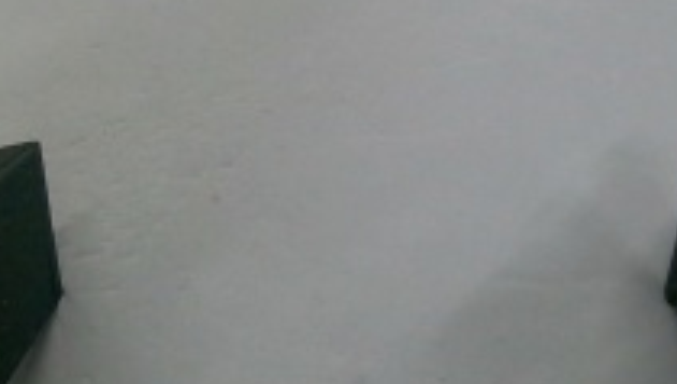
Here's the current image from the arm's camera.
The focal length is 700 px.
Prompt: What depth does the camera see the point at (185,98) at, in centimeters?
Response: The depth is 11.1 cm.

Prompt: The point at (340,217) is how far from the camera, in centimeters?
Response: The camera is 10.3 cm from the point at (340,217).

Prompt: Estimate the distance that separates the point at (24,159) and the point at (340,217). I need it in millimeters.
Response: It comes to 44 mm.

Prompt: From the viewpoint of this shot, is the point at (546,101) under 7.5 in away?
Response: yes

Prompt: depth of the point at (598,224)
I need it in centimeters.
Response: The camera is 10.5 cm from the point at (598,224).

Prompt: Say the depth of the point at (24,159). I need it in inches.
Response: Looks like 3.3 in.

